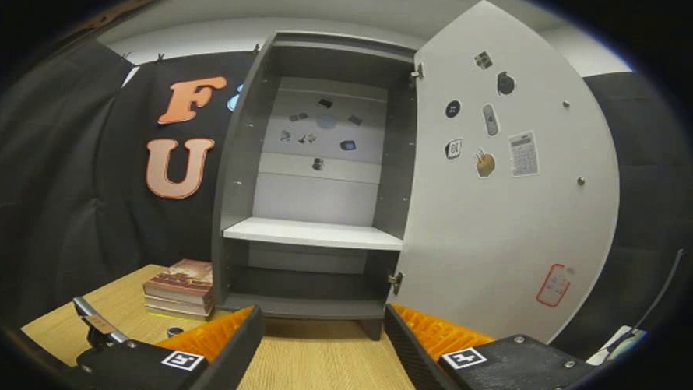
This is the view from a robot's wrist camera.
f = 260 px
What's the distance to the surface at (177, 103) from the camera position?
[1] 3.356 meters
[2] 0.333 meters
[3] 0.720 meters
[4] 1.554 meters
[3] 0.720 meters
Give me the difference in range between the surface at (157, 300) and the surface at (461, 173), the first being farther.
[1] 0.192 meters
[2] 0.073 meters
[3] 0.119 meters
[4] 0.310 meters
[2] 0.073 meters
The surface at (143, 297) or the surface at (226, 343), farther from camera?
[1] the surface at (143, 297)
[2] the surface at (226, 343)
[1] the surface at (143, 297)
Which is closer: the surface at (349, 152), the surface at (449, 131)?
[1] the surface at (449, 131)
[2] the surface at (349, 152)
[1] the surface at (449, 131)
